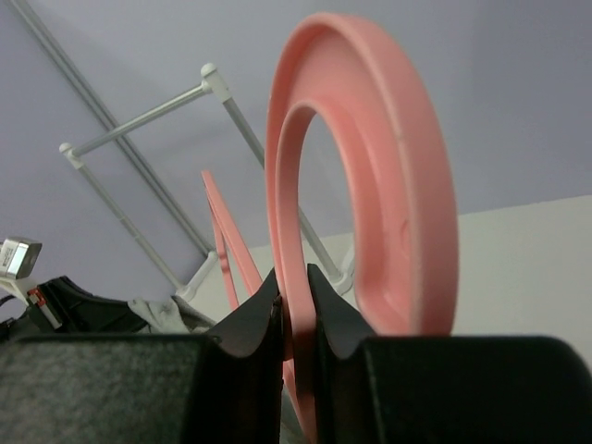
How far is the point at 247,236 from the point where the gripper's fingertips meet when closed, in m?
1.02

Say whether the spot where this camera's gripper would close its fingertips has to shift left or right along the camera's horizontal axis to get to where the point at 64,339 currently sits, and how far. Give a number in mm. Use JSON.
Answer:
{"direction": "left", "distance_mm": 21}

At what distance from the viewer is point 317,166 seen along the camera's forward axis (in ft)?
2.92

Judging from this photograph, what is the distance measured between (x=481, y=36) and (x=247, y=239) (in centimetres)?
82.0

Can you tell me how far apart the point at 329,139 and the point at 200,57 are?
13.64 inches

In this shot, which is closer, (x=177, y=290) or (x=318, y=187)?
(x=318, y=187)

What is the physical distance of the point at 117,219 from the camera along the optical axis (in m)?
1.02

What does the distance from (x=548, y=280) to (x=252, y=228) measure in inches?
30.45

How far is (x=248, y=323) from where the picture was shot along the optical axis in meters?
0.09

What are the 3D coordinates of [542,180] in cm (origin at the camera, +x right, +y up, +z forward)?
(49.1, 9.2, 72.5)

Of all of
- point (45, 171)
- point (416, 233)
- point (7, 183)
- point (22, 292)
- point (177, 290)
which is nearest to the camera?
point (416, 233)

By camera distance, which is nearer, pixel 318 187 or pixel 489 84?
pixel 489 84

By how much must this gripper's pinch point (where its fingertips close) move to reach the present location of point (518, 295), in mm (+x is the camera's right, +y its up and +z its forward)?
(374, -99, 462)

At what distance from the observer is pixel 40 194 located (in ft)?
2.84

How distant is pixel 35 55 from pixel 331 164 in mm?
794

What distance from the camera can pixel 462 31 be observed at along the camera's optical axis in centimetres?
61.2

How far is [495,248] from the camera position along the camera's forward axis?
714 millimetres

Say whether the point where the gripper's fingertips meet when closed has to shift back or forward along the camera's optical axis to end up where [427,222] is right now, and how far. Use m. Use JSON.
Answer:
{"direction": "back", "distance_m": 0.091}

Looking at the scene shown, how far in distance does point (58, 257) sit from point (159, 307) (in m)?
0.60

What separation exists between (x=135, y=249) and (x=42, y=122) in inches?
15.68

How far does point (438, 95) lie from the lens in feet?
2.27

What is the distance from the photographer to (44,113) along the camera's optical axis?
2.952 ft

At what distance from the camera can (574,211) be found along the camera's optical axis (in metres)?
0.69

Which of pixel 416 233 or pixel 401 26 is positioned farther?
pixel 401 26

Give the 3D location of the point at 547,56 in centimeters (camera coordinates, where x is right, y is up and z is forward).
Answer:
(41.0, 28.0, 59.3)

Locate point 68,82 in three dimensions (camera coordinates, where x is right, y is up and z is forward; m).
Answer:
(-0.618, 0.384, 0.959)

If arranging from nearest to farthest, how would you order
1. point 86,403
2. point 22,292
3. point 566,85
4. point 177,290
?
1. point 86,403
2. point 22,292
3. point 566,85
4. point 177,290
